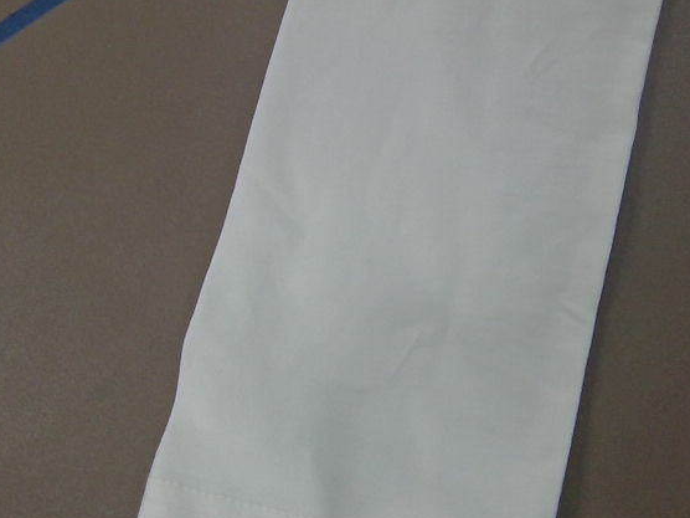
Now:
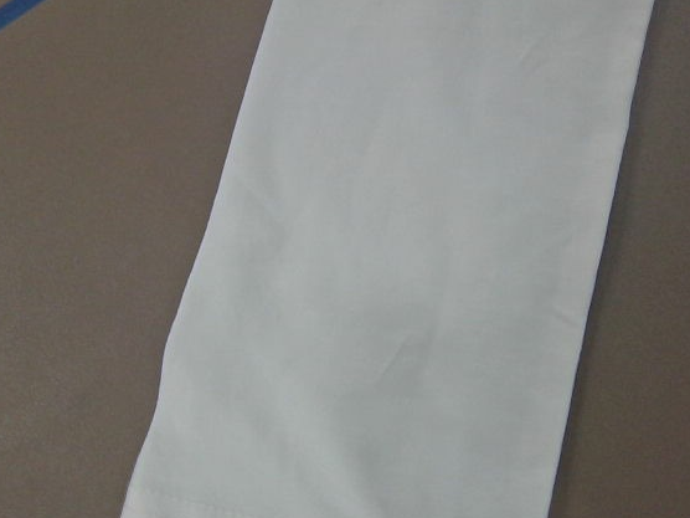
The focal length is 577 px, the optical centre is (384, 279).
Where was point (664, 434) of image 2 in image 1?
[671, 427]
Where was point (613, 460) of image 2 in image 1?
[622, 453]
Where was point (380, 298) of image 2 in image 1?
[393, 295]
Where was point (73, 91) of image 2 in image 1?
[91, 91]
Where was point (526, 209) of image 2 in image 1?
[537, 208]
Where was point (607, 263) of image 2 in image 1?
[616, 261]
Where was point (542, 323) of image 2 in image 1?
[553, 319]
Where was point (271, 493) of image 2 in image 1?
[287, 485]
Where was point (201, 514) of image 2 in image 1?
[219, 505]
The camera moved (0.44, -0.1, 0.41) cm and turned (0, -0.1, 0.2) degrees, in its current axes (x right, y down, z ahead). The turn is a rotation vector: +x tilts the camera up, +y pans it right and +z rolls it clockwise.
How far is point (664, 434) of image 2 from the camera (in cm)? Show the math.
In image 1: (671, 427)
Lens distortion: small
Corrected for the turn = (671, 427) rotated by (0, 0.1, -0.2) degrees = (673, 426)
Disparity in x = 673 − 664 = 9 px, too small to triangulate
Depth ≈ 16.1 cm
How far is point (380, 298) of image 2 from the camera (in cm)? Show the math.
In image 1: (393, 295)
Lens distortion: small
Corrected for the turn = (393, 295) rotated by (0, 0.1, -0.2) degrees = (394, 295)
Disparity in x = 394 − 380 = 14 px
Pixels from centre = 394 − 384 = 10 px
Depth = (focal length × move right − pixels from centre × move ahead) / disparity = (577 × 0.44 − 10 × 0.41) / 14 = (253.88 − 4.1) / 14 = 249.78 / 14 = 17.8 cm
